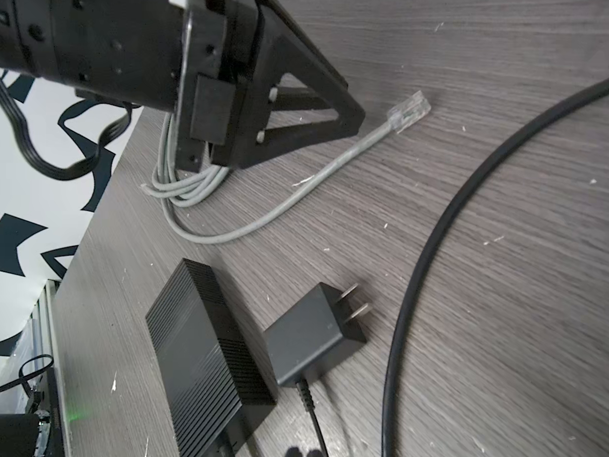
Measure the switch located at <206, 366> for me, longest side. Looks like 14.0 centimetres.
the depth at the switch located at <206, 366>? Somewhere near 22.8 centimetres.
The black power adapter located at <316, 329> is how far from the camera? Its depth is about 17.6 centimetres.
